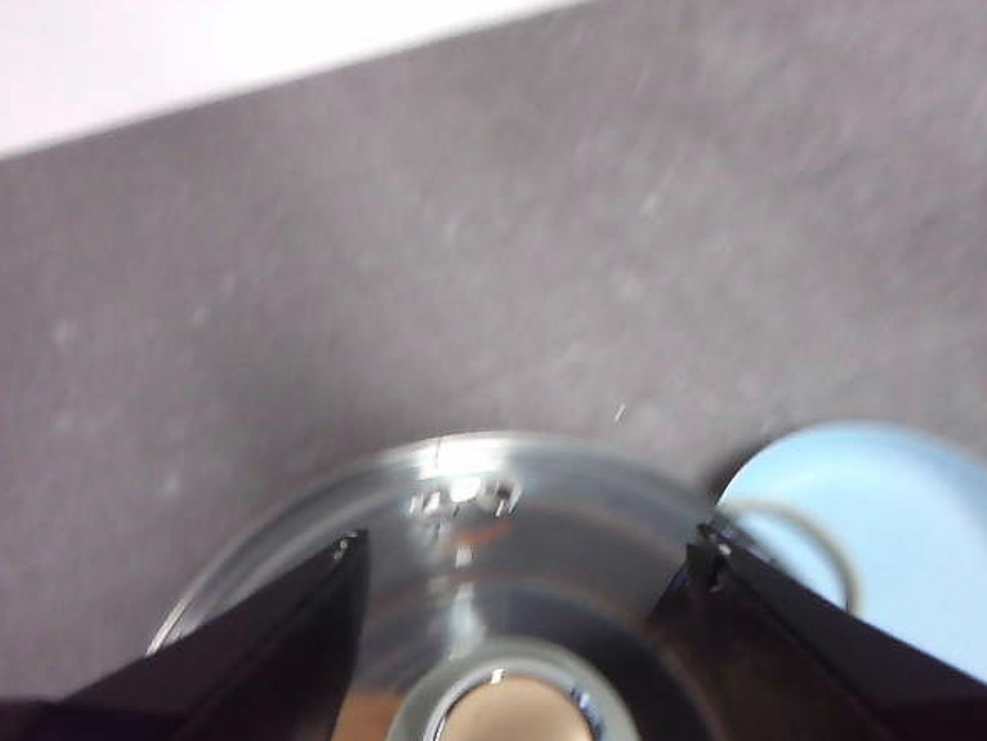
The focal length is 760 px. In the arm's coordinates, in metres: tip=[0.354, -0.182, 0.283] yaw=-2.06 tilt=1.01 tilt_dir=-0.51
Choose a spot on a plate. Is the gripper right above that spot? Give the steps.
Plate: at (922, 549)
Where the gripper would land: (522, 689)
Offset right in the image ≈ 0.226 m
Offset up in the image ≈ 0.131 m
Image right, in the arm's axes = (cos(yaw), sin(yaw)) = (cos(-2.06), sin(-2.06)) = (-0.470, -0.883)
Image up, in the arm's axes = (-sin(yaw), cos(yaw)) = (0.883, -0.470)
Move = offset right × image right + offset up × image up = 0.226 × (-0.470, -0.883) + 0.131 × (0.883, -0.470) = (0.009, -0.261) m
Target = tip + move = (0.354, -0.182) + (0.009, -0.261) = (0.363, -0.443) m
Length of the move = √(0.009² + (-0.261)²) = 0.261 m
Lined up (within 0.02 m)? 0.261 ≥ 0.02, so no
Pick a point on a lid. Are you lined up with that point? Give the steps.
Lid: at (487, 531)
Where the gripper would land: (522, 689)
Offset right in the image ≈ -0.013 m
Offset up in the image ≈ 0.084 m
Image right, in the arm's axes = (cos(yaw), sin(yaw)) = (cos(-2.06), sin(-2.06)) = (-0.470, -0.883)
Image up, in the arm's axes = (-sin(yaw), cos(yaw)) = (0.883, -0.470)
Move = offset right × image right + offset up × image up = -0.013 × (-0.470, -0.883) + 0.084 × (0.883, -0.470) = (0.080, -0.028) m
Target = tip + move = (0.354, -0.182) + (0.080, -0.028) = (0.434, -0.210) m
Length of the move = √(0.080² + (-0.028)²) = 0.085 m
Lined up (within 0.02 m)? 0.085 ≥ 0.02, so no
